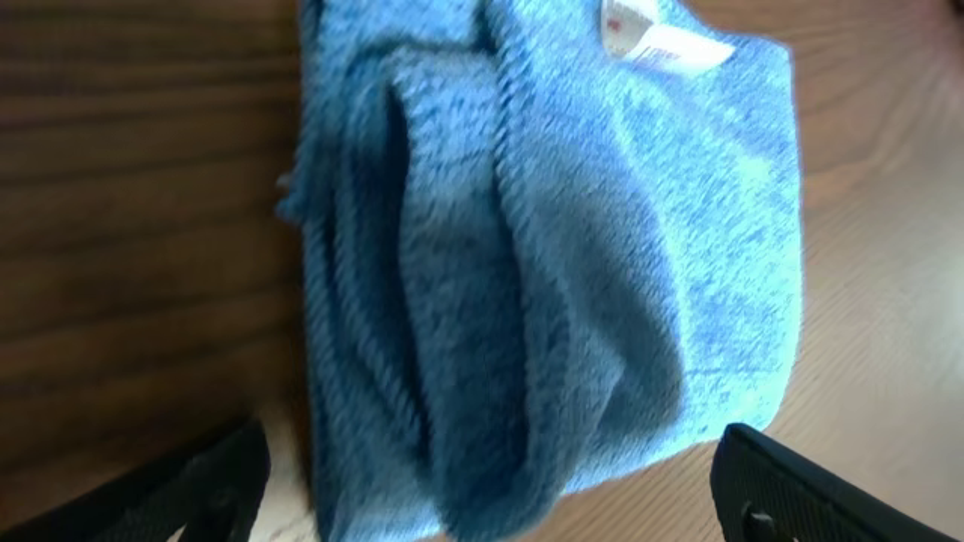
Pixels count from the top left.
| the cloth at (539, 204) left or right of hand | right |
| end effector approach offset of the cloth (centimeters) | 1 |
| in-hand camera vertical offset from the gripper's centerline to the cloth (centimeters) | up by 5 |
